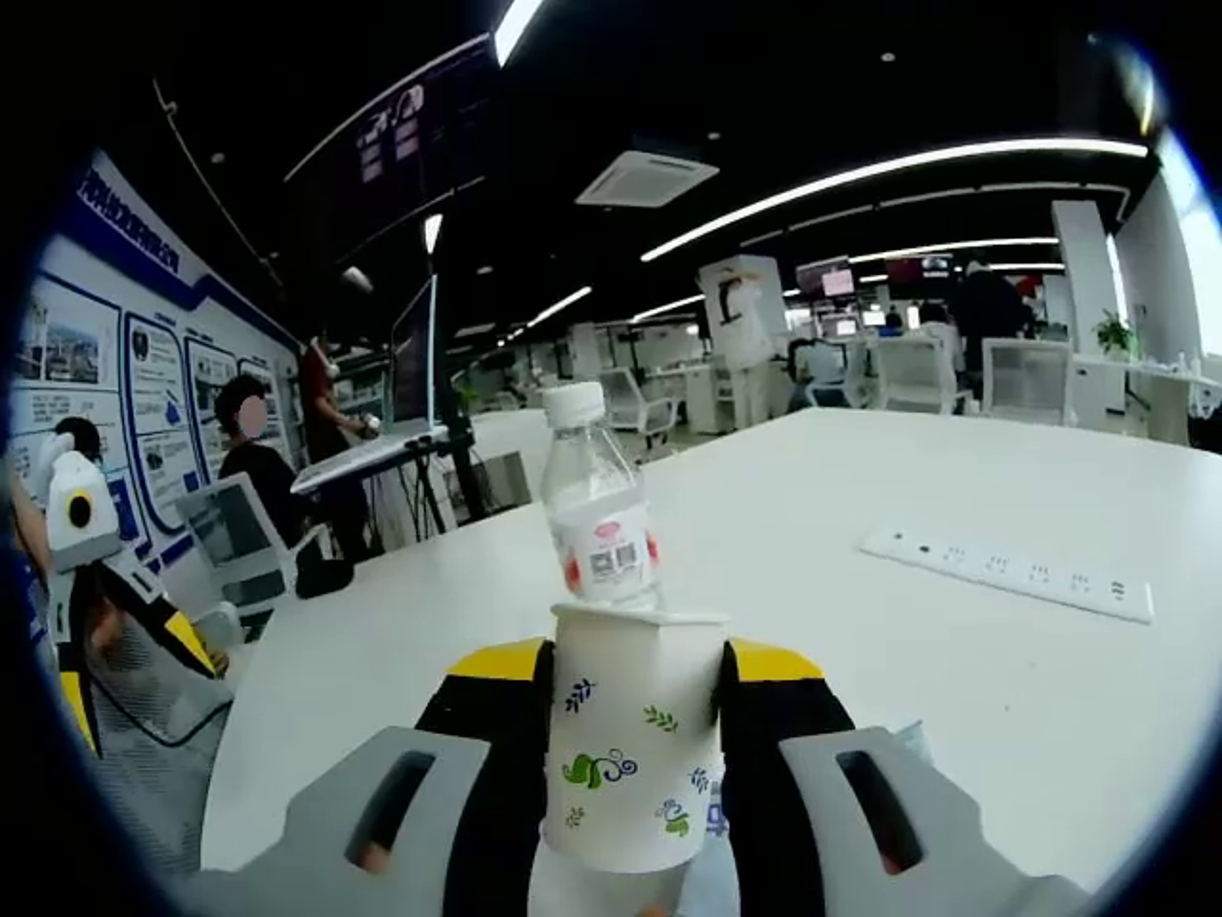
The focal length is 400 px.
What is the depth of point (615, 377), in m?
3.344
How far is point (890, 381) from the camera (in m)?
2.112
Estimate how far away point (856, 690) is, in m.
0.172
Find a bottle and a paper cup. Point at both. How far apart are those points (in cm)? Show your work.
Bottle: at (596, 505), depth: about 20.3 cm
Paper cup: at (634, 725), depth: about 8.3 cm
Difference across the image: about 4.7 cm
Depth difference = 20.3 - 8.3 = 12.0 cm
Total distance = sqrt(difference across the image^2 + depth difference^2) = sqrt(4.7^2 + 12.0^2) = 12.9 cm
